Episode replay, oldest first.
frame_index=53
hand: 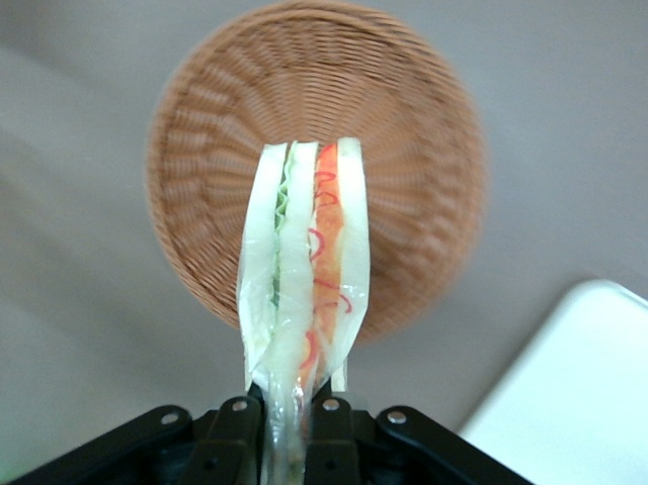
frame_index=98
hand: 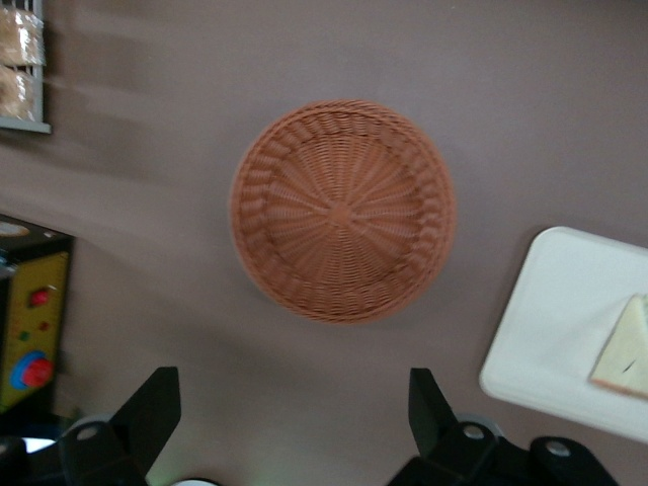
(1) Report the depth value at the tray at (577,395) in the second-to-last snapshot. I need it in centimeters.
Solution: ~39.0 centimeters
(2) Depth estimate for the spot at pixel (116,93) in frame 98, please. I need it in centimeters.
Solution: ~56.5 centimeters
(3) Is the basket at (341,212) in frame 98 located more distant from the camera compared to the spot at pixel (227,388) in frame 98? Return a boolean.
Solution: False
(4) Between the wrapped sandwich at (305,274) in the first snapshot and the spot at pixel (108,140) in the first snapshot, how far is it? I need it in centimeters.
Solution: ~35.9 centimeters
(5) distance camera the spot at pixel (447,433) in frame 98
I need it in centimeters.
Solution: ~10.5 centimeters
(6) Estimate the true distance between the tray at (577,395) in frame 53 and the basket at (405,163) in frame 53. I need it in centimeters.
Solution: ~28.9 centimeters
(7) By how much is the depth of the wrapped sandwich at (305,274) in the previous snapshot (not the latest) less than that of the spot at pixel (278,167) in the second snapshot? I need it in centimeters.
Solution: 39.7 centimeters
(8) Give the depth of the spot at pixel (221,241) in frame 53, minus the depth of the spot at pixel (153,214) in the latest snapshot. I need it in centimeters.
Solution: -20.1 centimeters
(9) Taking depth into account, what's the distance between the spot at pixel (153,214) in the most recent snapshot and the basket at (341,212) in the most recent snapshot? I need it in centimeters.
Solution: ~28.8 centimeters
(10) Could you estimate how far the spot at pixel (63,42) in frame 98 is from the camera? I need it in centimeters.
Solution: ~55.8 centimeters
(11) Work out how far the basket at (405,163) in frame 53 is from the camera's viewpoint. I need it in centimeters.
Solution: ~35.8 centimeters
